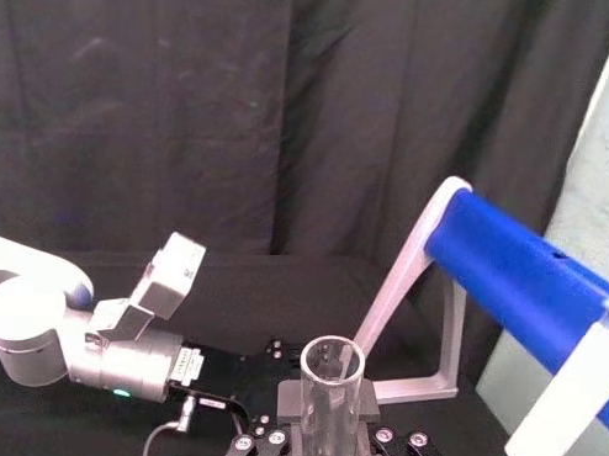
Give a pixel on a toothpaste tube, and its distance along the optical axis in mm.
not in this picture
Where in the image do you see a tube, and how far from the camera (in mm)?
[329, 415], 131 mm
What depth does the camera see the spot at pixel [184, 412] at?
376 mm
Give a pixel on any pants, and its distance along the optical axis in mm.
no pants in this image
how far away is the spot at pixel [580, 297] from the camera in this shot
322 mm
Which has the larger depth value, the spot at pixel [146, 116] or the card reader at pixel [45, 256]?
no card reader in view
